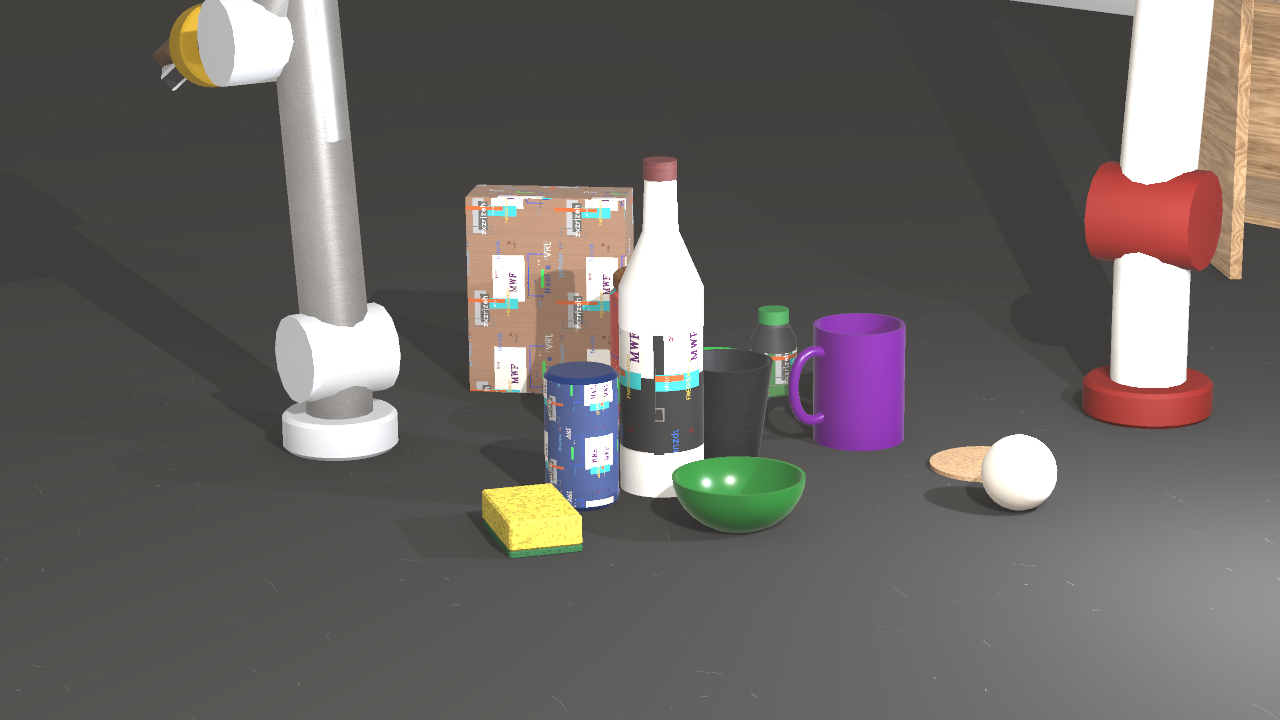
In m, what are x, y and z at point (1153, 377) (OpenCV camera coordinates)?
(0.497, 0.017, 2.863)

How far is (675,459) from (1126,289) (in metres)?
0.509

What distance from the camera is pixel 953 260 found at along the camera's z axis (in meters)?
3.560

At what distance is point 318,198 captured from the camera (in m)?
2.747

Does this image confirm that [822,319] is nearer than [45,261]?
Yes

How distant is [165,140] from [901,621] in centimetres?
228.1

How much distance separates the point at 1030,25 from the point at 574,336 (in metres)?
2.609

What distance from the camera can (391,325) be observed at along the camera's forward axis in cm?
278.9

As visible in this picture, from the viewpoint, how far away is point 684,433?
264.6cm

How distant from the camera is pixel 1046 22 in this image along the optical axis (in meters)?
5.430

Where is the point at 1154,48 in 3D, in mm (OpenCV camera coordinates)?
(489, -296, 2811)

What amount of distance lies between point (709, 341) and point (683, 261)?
57.8cm

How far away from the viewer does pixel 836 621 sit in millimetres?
2338

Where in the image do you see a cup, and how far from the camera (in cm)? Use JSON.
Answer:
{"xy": [735, 401], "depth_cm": 271.9}

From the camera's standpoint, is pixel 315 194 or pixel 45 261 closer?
pixel 315 194

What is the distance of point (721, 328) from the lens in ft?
10.657

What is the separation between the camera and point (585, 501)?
8.567 feet
